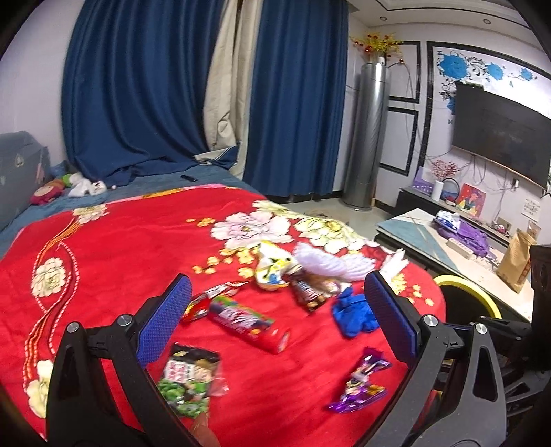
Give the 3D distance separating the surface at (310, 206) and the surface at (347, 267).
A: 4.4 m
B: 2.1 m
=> B
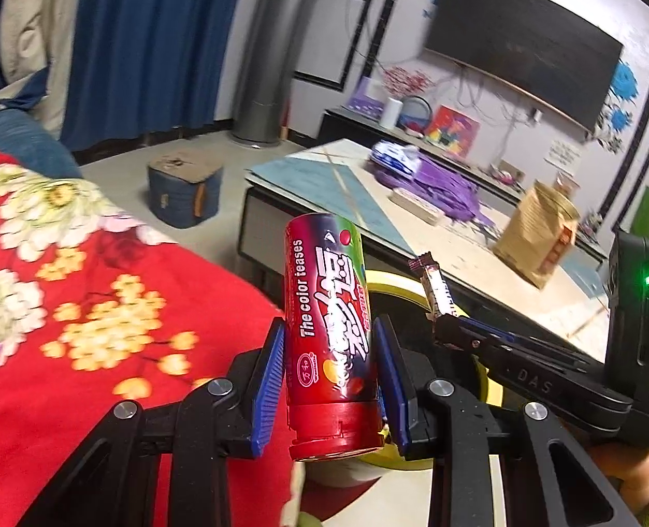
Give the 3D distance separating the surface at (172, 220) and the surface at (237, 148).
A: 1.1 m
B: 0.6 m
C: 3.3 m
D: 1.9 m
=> A
